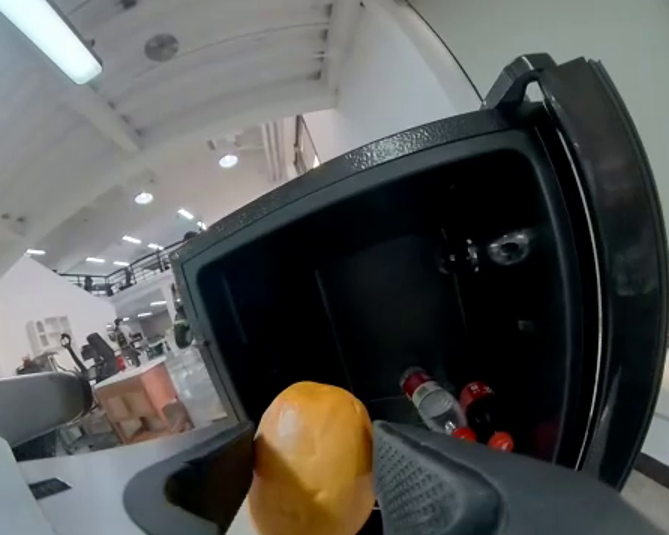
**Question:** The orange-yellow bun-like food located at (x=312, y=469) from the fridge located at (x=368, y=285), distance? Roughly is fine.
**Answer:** ~0.42 m

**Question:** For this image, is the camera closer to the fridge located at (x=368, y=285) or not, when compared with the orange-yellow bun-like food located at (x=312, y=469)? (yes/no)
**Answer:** no

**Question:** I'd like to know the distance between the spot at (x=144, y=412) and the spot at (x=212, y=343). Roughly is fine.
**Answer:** ~2.23 m

